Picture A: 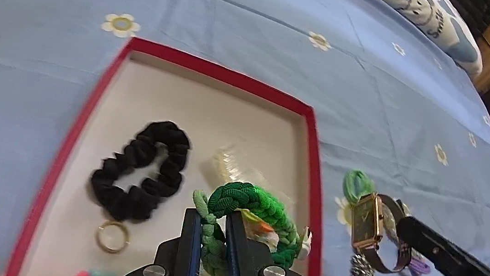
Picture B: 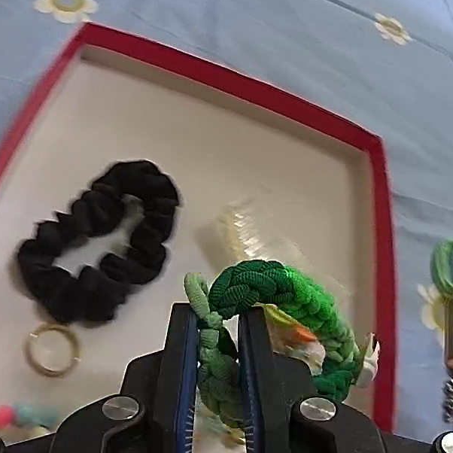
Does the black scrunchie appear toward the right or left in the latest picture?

left

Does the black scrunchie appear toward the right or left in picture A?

left

